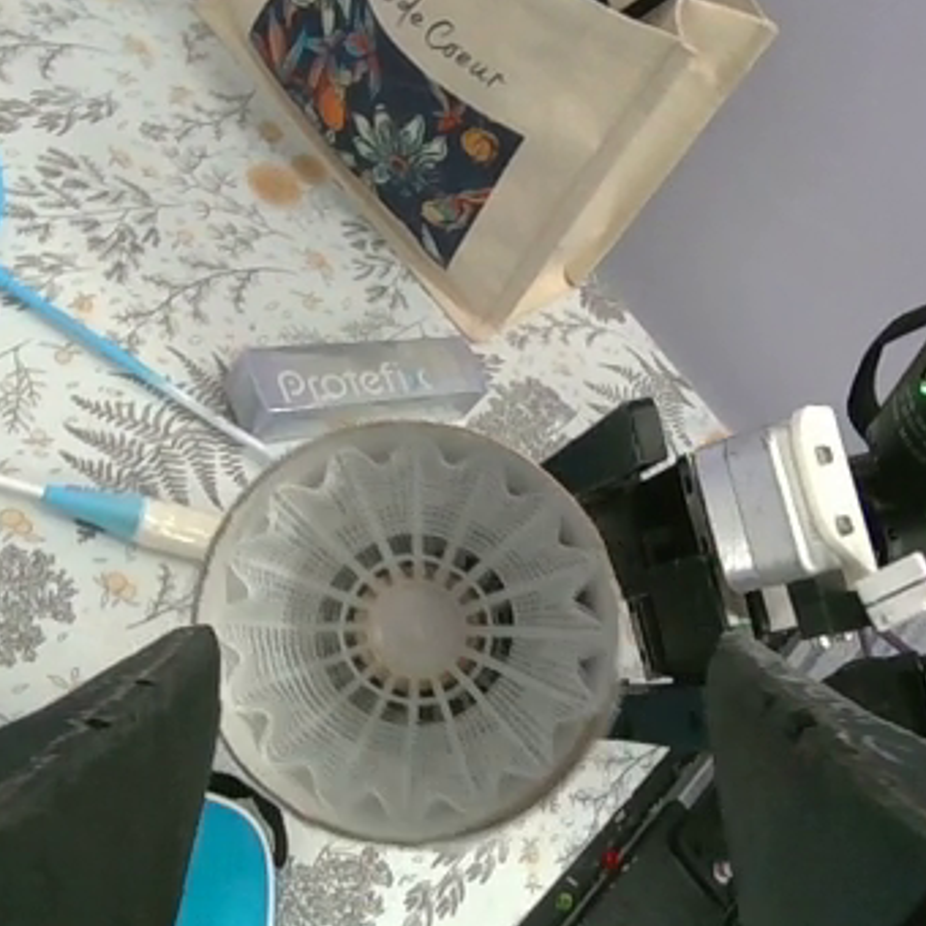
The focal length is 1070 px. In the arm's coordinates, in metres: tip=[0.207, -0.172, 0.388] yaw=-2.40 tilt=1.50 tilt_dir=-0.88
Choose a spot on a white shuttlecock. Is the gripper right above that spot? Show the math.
White shuttlecock: at (407, 592)
Going straight down, the gripper lands at: (357, 733)
Error right in the picture ≈ 0.005 m
Error up in the picture ≈ 0.024 m
Picture right, in the arm's axes = (cos(yaw), sin(yaw)) = (cos(-2.40), sin(-2.40)) = (-0.737, -0.675)
Picture up, in the arm's axes = (-sin(yaw), cos(yaw)) = (0.675, -0.737)
Move = error right × picture right + error up × picture up = 0.005 × (-0.737, -0.675) + 0.024 × (0.675, -0.737) = (0.013, -0.021) m
Target = tip + move = (0.207, -0.172) + (0.013, -0.021) = (0.220, -0.193) m
Length of the move = √(0.013² + (-0.021)²) = 0.025 m
Lined up (within 0.02 m)? 0.025 ≥ 0.02, so no
